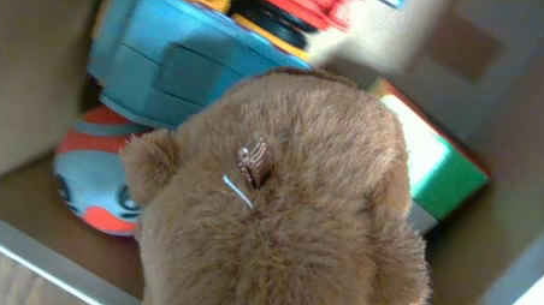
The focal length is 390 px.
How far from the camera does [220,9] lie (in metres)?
0.14

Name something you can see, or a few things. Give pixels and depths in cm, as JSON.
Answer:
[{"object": "green block", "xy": [445, 165], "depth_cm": 15.1}, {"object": "brown teddy bear", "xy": [277, 237], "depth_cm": 6.8}, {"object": "blue toy car", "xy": [170, 70], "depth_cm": 13.1}]

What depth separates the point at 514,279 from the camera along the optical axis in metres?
0.11

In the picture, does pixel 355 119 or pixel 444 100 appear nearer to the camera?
pixel 355 119

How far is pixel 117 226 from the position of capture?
0.15 metres

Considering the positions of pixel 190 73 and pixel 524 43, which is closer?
pixel 190 73

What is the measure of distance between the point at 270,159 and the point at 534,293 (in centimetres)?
7.9

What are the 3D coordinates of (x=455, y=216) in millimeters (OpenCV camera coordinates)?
(73, 26, 159)

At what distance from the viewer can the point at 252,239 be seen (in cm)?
6.8

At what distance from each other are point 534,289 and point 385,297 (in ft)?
0.18

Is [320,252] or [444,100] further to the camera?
[444,100]

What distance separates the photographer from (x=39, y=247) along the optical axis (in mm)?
146

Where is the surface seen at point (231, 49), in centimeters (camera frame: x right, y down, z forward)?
(-1.4, -3.4, 13.1)

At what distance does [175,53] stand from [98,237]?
88 millimetres

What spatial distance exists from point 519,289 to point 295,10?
0.11m

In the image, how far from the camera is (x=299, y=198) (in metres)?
0.07

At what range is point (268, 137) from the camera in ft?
0.26

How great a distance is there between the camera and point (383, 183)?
0.08 metres
